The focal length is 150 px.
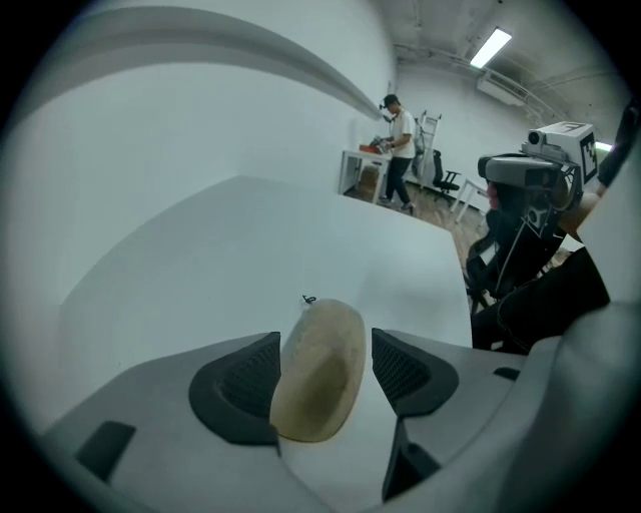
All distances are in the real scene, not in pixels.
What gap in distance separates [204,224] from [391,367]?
540 mm

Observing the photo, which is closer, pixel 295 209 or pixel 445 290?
pixel 445 290

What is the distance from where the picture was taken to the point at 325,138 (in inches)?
52.97

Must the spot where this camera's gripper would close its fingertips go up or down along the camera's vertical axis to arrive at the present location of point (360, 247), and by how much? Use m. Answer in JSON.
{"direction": "up", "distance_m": 0.073}

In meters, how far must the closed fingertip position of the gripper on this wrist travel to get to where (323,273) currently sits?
0.190

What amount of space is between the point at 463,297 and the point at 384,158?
2055 millimetres

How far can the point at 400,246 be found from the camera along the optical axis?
14.45 inches

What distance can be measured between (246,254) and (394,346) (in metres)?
0.334

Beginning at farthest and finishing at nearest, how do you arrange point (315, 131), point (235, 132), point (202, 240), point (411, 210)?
point (411, 210) > point (315, 131) > point (235, 132) > point (202, 240)

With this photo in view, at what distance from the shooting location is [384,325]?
225 mm

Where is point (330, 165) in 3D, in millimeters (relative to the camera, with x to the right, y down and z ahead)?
(67, -1129, 1725)

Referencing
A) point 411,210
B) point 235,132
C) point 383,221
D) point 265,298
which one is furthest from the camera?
point 411,210

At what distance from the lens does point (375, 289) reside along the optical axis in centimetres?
27.7

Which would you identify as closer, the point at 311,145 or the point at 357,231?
the point at 357,231

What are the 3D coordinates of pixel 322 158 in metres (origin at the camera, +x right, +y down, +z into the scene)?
(-0.028, -1.057, 1.477)

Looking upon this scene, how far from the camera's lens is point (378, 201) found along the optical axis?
8.233 feet

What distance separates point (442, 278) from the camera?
11.66 inches

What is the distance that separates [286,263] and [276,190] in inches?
15.82

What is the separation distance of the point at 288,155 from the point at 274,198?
30.08 inches

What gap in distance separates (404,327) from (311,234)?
0.287 meters

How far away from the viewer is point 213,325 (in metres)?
0.207

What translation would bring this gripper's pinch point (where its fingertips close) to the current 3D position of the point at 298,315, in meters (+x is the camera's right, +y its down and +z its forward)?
(-0.049, 0.042, 0.124)

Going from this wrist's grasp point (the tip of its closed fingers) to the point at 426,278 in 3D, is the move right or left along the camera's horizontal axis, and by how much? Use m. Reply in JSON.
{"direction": "right", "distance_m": 0.216}

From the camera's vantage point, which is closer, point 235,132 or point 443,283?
point 443,283

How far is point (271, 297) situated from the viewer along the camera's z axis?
255 mm

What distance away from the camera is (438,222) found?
84.87 inches

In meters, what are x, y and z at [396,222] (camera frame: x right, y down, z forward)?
(0.226, -0.106, 0.448)
